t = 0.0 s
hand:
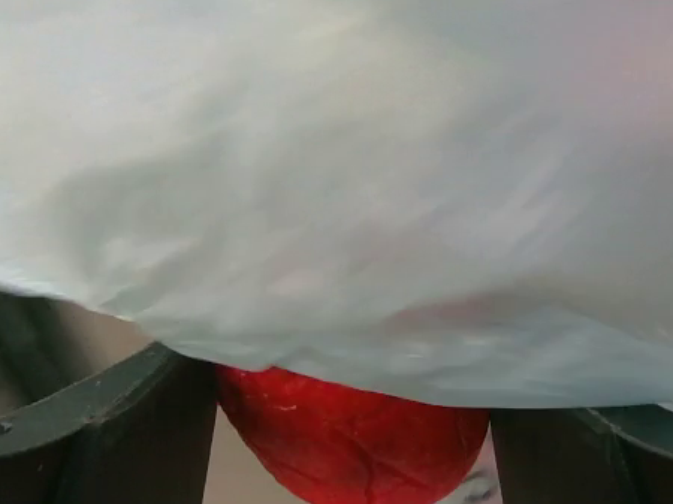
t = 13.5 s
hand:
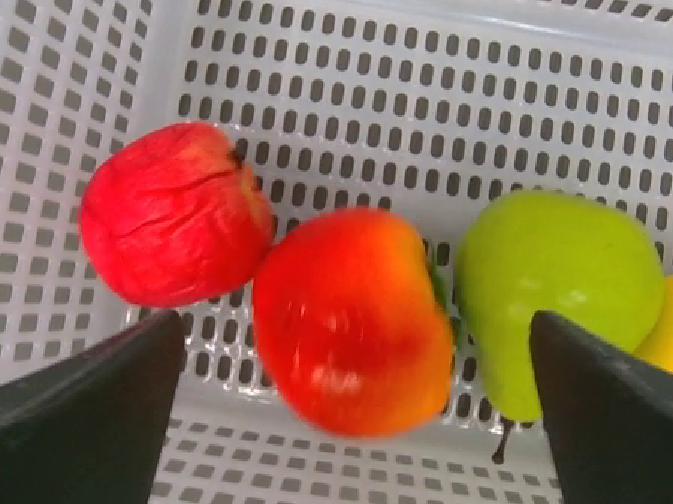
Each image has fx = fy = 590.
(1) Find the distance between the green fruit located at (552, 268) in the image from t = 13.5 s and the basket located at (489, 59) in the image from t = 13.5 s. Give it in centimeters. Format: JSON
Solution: {"result_cm": 11.8}
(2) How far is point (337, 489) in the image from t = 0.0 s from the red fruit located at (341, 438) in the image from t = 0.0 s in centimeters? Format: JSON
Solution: {"result_cm": 1.3}
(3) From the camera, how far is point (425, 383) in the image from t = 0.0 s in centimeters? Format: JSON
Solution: {"result_cm": 11.2}
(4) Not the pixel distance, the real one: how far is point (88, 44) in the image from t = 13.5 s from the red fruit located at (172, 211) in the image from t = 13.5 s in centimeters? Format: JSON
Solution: {"result_cm": 8.0}
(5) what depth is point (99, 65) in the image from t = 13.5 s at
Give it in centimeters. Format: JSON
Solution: {"result_cm": 23.0}
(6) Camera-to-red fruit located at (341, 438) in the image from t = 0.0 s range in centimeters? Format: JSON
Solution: {"result_cm": 11.4}
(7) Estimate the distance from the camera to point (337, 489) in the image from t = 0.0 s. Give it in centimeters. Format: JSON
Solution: {"result_cm": 11.9}
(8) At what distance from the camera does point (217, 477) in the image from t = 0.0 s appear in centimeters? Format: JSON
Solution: {"result_cm": 23.3}
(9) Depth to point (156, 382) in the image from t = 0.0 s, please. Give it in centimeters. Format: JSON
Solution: {"result_cm": 9.8}
